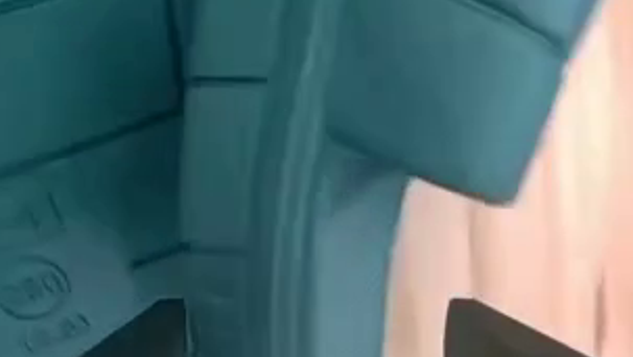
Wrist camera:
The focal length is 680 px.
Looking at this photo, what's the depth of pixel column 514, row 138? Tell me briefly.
Estimated at 10 cm.
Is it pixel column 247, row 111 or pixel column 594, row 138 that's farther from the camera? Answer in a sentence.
Pixel column 594, row 138 is further.
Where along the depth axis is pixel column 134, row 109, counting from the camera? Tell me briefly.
Close to 11 cm.
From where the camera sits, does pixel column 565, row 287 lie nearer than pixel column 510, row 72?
No
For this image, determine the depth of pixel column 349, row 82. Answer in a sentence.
The camera is 10 cm from pixel column 349, row 82.
